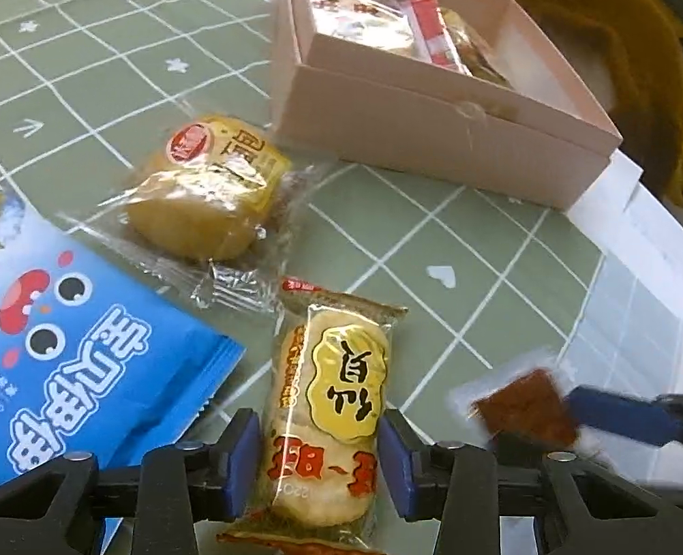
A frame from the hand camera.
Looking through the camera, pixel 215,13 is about 322 millimetres away.
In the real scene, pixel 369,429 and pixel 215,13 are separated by 309 millimetres, point to point.
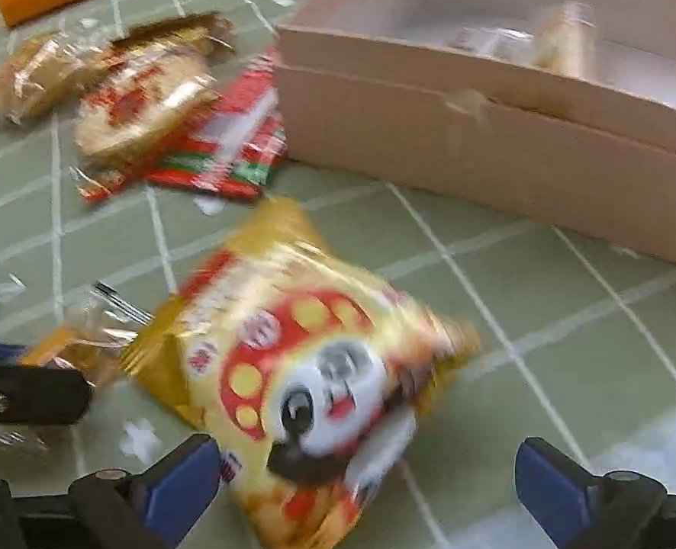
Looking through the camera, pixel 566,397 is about 170 millimetres away.
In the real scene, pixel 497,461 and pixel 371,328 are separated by 60 millimetres, point to point.
